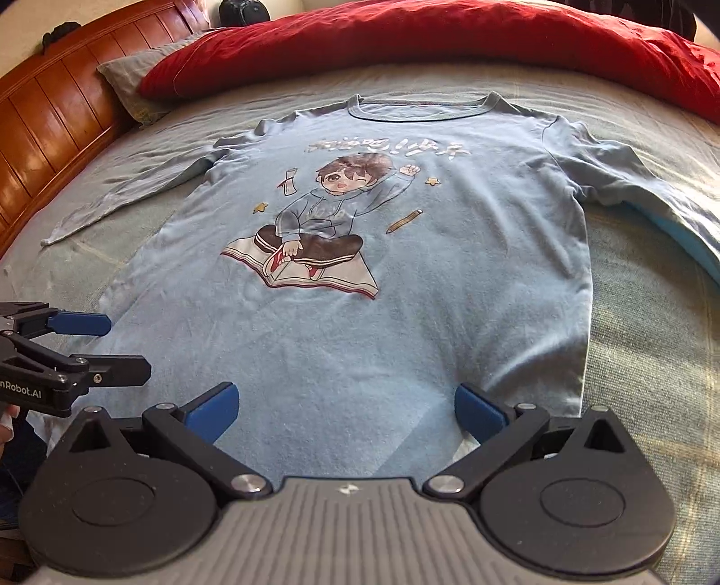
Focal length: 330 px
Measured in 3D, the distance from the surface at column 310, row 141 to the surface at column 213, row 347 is 26.0 cm.
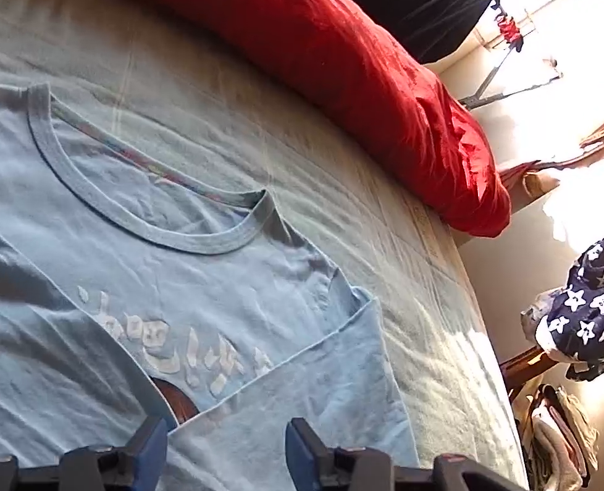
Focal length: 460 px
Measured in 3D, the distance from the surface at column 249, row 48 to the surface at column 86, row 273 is 43.3 cm.
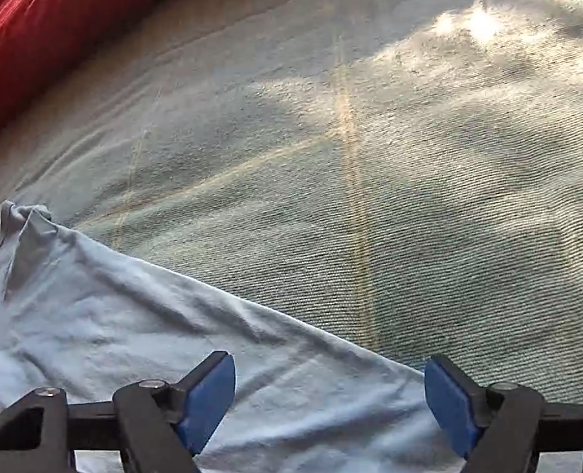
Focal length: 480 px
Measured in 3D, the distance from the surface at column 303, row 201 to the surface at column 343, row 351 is 8.5 cm.
